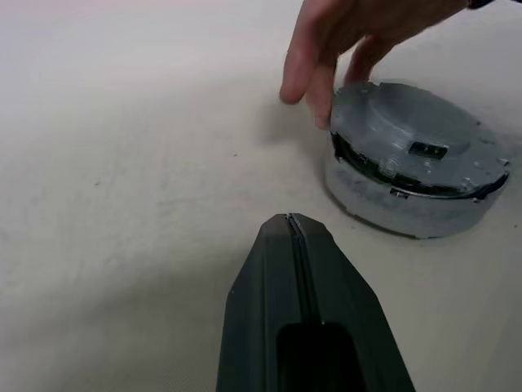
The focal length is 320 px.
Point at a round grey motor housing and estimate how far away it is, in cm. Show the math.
Location: (408, 205)
Edges: (332, 153), (509, 170)
Apparent span = √((509 − 332)² + (170 − 153)²) = 178 px
Actual span ≈ 8.0 cm
Distance from the camera = focal length × actual span / apparent span = 320 × 8.0 / 178 = 14.4 cm
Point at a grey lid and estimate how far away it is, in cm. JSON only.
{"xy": [404, 135], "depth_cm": 14.5}
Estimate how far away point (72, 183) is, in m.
0.187
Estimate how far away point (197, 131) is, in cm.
22.8
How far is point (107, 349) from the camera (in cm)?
12.0
